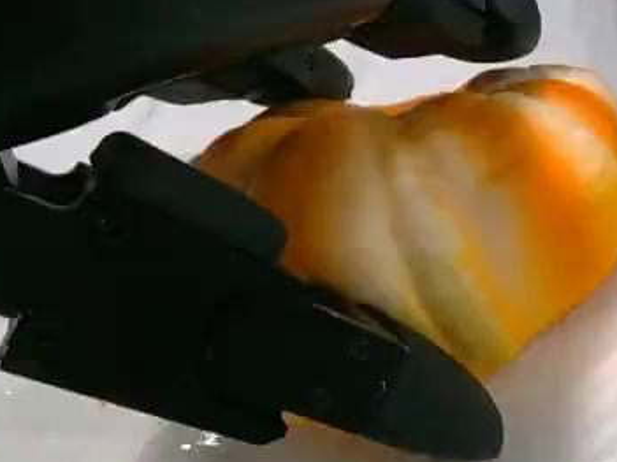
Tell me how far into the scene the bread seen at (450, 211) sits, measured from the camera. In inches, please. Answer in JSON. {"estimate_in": 4.6}
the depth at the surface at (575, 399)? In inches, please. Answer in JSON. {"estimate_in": 4.8}
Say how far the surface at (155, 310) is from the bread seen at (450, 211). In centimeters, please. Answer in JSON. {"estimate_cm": 5.3}
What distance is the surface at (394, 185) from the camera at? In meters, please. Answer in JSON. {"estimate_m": 0.118}
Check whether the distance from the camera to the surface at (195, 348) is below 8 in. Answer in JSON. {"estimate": true}
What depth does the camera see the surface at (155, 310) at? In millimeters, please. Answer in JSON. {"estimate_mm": 90}
